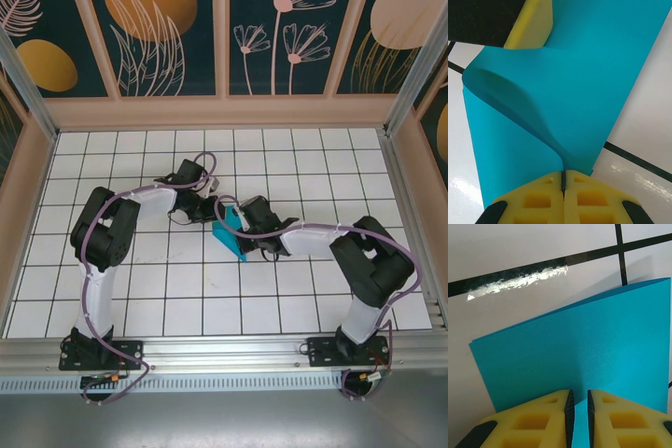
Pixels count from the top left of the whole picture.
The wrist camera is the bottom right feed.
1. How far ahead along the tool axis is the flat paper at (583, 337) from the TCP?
0.8 cm
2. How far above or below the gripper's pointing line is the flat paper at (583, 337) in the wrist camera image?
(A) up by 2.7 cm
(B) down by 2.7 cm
A
